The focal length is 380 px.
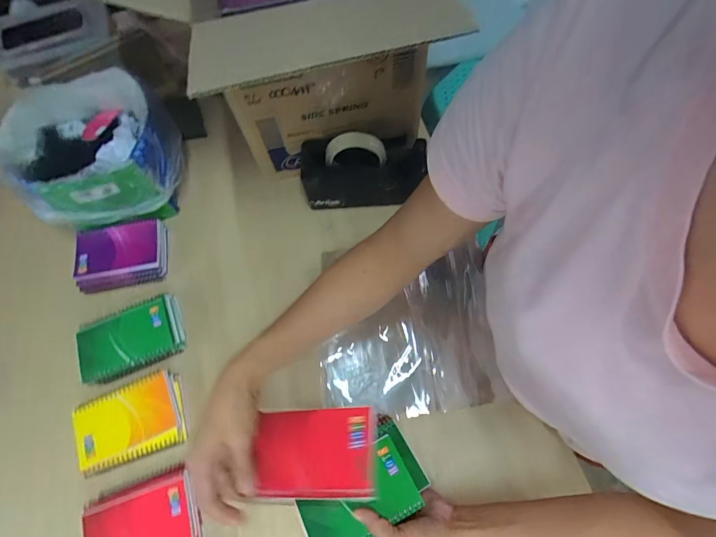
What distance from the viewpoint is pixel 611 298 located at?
0.695 feet

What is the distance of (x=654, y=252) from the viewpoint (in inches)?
7.35

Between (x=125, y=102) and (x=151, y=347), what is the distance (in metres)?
0.44

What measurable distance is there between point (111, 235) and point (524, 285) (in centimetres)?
63.1

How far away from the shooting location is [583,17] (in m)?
0.18

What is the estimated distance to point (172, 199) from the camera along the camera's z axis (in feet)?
2.12

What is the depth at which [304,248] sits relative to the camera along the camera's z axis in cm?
67.4

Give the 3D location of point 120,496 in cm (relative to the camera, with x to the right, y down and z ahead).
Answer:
(-31.1, 29.8, 49.5)

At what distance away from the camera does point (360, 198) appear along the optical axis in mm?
624

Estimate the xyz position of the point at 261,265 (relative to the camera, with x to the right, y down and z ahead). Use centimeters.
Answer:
(-18.4, -0.5, 71.9)

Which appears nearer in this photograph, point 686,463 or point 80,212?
point 686,463

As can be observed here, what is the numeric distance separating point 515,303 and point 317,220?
45.2 cm

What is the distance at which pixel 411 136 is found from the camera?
0.68m

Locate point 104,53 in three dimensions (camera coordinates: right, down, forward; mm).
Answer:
(-471, -399, 701)

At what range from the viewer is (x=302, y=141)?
614 mm

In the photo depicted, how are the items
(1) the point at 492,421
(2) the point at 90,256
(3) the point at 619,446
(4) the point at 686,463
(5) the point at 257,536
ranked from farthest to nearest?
(2) the point at 90,256, (1) the point at 492,421, (5) the point at 257,536, (3) the point at 619,446, (4) the point at 686,463

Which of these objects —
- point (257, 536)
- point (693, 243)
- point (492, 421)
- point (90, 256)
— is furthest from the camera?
point (90, 256)

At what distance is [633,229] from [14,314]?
84.5 cm

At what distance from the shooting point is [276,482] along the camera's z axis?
355 millimetres

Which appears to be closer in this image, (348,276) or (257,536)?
(348,276)

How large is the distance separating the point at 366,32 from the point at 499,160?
42.7 centimetres

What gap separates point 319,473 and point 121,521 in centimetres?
31.9

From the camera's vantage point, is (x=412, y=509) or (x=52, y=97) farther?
(x=52, y=97)
